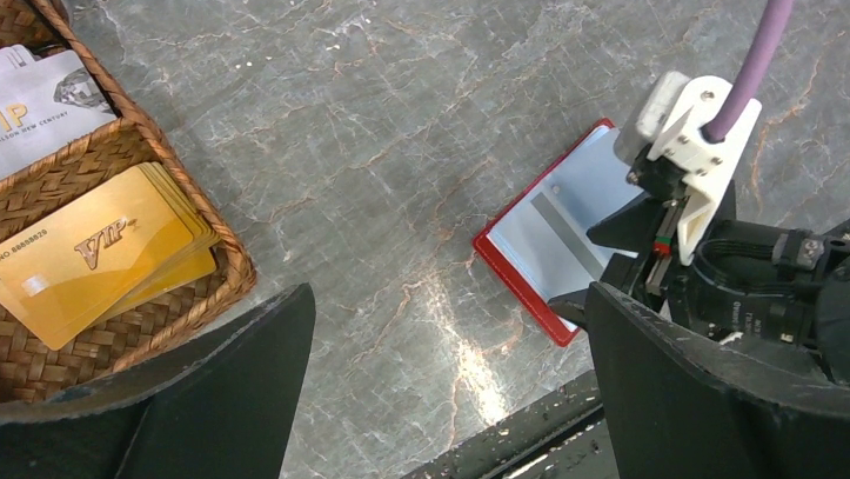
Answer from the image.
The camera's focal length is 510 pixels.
Input: Which horizontal side of the pale credit card at <31, 108> does the robot's hand occupy in the photo?
Output: Right
Input: Say left or right: where is the wicker basket at <6, 367> relative to the gripper in the picture?
Output: Left
Input: Ignoring left and right, is the wicker basket at <6, 367> up or down from the pale credit card at <31, 108> in the picture?
Output: Down
